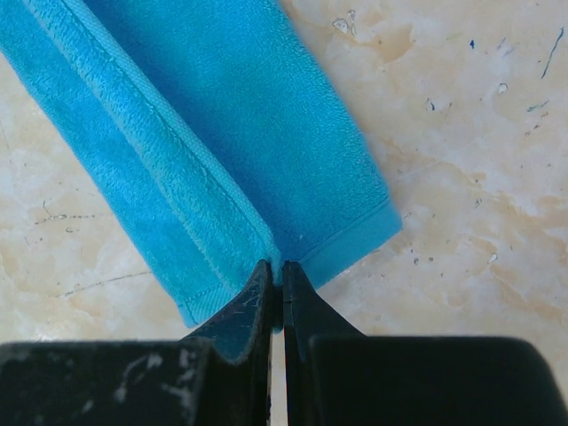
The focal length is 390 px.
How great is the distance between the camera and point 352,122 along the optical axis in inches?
7.29

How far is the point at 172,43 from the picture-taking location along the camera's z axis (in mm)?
182

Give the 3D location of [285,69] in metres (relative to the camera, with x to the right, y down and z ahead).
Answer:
(0.001, -0.068, 0.182)

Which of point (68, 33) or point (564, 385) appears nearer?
point (68, 33)

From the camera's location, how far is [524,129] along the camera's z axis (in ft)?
0.607

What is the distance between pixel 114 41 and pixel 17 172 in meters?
0.087

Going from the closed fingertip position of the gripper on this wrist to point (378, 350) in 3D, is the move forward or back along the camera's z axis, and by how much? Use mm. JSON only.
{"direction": "back", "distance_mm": 116}

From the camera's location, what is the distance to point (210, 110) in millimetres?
185

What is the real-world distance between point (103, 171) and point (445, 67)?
17.5 cm

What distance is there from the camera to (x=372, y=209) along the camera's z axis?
187 millimetres

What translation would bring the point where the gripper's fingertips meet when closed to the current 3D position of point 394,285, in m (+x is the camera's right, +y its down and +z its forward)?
(0.058, 0.016, 0.048)

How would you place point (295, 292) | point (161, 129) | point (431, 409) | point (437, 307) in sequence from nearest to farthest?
point (431, 409) < point (295, 292) < point (161, 129) < point (437, 307)

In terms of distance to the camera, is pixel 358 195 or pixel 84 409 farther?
pixel 358 195

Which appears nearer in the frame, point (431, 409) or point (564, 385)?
point (431, 409)

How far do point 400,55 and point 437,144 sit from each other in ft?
0.153

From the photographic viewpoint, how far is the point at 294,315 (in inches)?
3.59

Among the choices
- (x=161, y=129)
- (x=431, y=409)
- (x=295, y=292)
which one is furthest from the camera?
(x=161, y=129)

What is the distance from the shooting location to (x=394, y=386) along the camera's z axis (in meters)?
0.031

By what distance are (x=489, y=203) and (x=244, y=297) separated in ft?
0.479

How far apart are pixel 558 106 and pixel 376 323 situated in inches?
5.55

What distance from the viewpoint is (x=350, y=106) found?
18.7 cm

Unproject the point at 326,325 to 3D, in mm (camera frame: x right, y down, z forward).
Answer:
(9, 25, 85)

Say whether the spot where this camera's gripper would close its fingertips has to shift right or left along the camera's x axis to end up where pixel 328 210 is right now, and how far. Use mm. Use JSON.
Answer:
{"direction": "right", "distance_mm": 22}

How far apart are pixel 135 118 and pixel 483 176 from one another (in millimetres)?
170

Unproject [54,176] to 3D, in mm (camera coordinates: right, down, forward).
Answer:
(-117, -19, 198)

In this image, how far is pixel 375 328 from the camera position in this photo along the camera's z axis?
200 millimetres

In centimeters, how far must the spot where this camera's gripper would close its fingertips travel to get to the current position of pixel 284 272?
2.0
